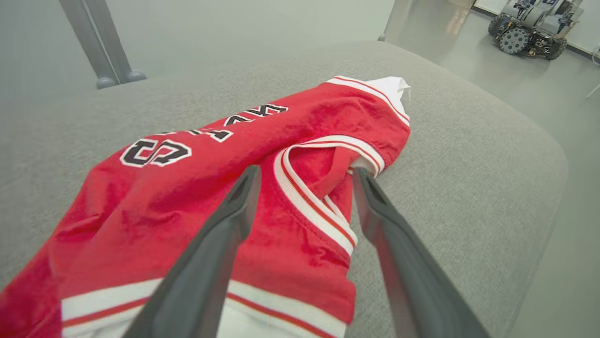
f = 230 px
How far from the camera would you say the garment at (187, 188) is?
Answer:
The garment at (187, 188) sits about 148mm away.
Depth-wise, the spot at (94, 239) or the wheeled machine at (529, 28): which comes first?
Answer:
Looks like the spot at (94, 239).
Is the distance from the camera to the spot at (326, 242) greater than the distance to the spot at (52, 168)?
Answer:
no
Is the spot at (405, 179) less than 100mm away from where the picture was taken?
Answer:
no
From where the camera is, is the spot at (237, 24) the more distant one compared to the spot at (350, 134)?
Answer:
yes
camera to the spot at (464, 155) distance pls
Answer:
Close to 297mm.
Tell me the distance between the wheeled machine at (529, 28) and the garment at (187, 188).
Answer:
It comes to 2929mm.
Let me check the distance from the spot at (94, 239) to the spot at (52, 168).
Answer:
~142mm
